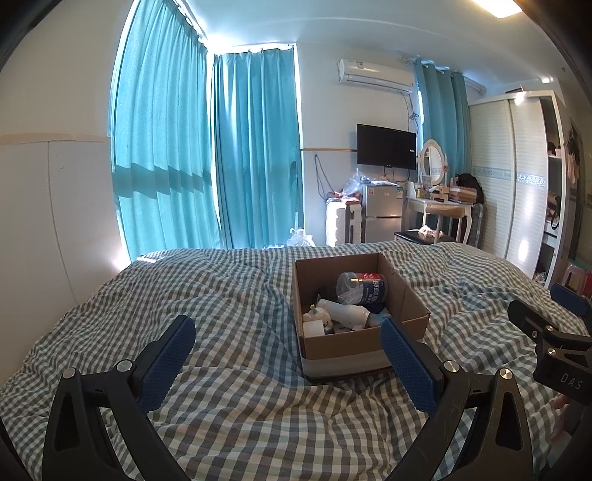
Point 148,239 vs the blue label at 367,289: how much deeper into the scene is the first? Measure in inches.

27.4 inches

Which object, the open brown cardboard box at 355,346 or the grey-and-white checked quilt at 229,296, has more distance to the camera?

the grey-and-white checked quilt

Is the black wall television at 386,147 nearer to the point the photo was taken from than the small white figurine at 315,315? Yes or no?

no

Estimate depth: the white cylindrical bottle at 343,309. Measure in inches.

15.4 inches

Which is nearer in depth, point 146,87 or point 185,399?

point 185,399

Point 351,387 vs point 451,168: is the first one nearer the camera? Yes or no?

yes

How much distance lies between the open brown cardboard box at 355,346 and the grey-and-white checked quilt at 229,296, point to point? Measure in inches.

11.7 inches

